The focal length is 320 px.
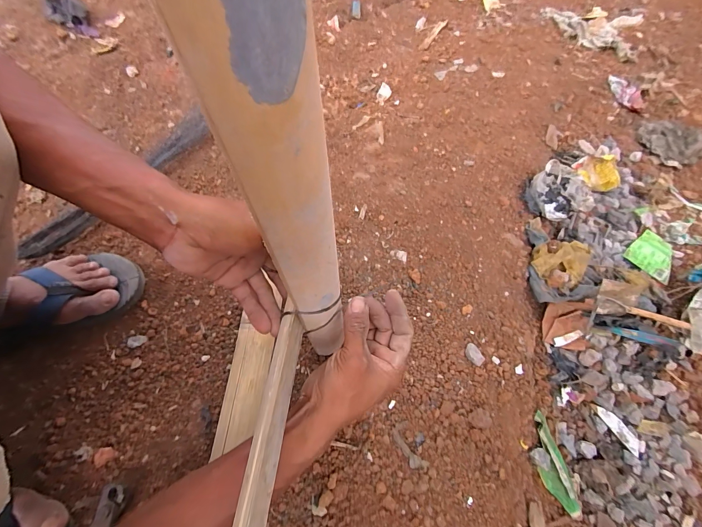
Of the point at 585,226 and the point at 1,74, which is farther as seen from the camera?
the point at 585,226

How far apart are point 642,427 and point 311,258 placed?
1.811ft

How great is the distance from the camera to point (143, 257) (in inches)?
20.01

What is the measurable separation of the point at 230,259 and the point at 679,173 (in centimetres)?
86.7

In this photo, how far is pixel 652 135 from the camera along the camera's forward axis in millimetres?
691

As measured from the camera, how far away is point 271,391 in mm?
241

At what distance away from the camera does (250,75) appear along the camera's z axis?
9.1cm

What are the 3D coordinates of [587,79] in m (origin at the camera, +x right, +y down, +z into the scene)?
(0.564, -0.439, 0.784)

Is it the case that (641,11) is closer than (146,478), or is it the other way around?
(146,478)

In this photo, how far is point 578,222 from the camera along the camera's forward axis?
1.921 feet

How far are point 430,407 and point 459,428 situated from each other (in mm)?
41

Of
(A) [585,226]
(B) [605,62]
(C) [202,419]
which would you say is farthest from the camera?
(B) [605,62]

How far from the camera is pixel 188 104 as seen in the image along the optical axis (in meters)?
0.72

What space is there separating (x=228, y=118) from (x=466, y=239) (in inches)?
18.01

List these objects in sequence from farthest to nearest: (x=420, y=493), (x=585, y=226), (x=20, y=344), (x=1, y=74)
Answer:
(x=585, y=226), (x=20, y=344), (x=420, y=493), (x=1, y=74)

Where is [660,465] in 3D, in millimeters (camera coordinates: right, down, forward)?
(417, 273, 436)

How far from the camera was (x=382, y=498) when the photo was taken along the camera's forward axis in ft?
1.13

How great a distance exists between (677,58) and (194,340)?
1.32m

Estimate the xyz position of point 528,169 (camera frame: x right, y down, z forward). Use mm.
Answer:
(322, -171, 592)

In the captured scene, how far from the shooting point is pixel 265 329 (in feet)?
0.96

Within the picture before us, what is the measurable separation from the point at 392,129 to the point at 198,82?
602mm

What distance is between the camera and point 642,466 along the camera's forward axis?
0.43m

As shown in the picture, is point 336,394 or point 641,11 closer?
point 336,394
